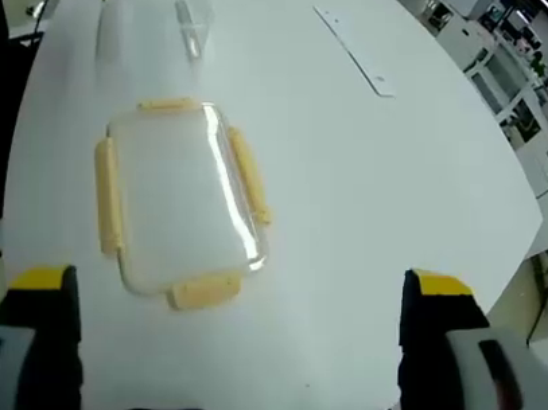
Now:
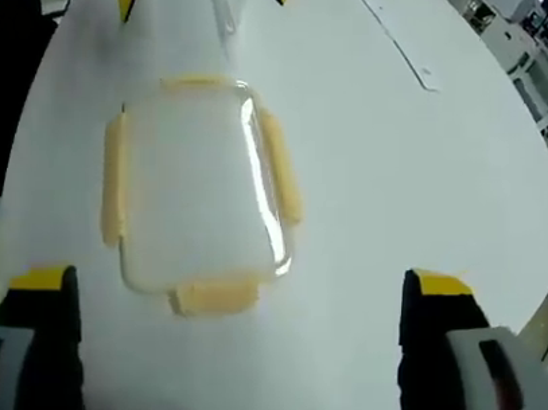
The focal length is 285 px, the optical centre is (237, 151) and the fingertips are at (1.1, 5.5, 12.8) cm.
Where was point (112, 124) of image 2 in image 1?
[100, 147]
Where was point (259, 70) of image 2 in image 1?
[224, 90]
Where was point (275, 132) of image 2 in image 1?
[242, 145]
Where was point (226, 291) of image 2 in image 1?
[214, 288]
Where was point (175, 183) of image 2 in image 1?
[160, 196]
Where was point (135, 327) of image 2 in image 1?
[138, 326]
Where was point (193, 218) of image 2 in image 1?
[177, 226]
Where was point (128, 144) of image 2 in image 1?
[116, 163]
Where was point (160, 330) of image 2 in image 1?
[159, 326]
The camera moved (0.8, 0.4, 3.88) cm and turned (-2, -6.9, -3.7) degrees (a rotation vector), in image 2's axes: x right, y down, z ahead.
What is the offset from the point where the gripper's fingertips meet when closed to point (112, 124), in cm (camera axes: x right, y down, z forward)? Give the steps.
Match in image 1: (100, 147)
Lens distortion: too large to triangulate
Depth by eye ≈ 25.7 cm
Right of the camera ≈ -12.1 cm
Down from the camera ≈ -2.6 cm
From the fingertips = (right, down, depth) − fingertips = (-12.1, -2.6, 25.7) − (1.1, 5.5, 12.8) = (-13.2, -8.1, 12.9) cm
Between the fingers? no
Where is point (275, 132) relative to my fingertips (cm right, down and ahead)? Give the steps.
Match in image 1: (242, 145)
Lens distortion: small
Corrected for the turn = (242, 145) rotated by (2, 6.9, 3.7) degrees = (277, 136)
Parallax in y = 136 − 132 = 4 px, too small to triangulate
Depth by eye ≈ 28.1 cm
Right of the camera = (x − centre x) × depth ÷ focal length = (275 − 237) × 28.1 ÷ 285 = 3.7 cm
Down from the camera = (y − centre y) × depth ÷ focal length = (132 − 151) × 28.1 ÷ 285 = -1.9 cm
From the fingertips = (right, down, depth) − fingertips = (3.7, -1.9, 28.1) − (1.1, 5.5, 12.8) = (2.6, -7.4, 15.3) cm
Between the fingers? no
